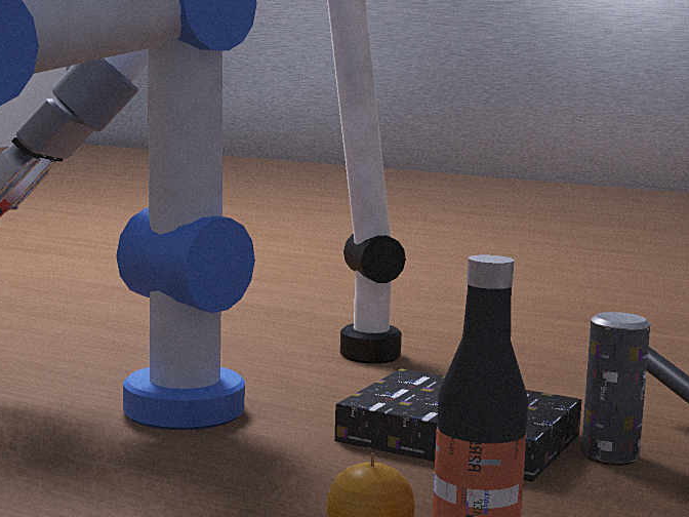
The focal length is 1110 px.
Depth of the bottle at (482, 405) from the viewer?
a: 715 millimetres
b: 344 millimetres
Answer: a
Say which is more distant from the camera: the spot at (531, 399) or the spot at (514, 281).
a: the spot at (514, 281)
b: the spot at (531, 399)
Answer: a
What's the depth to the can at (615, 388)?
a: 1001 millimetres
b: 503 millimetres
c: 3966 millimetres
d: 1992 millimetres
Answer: a
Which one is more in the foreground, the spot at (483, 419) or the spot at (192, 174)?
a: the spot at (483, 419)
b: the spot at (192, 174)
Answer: a
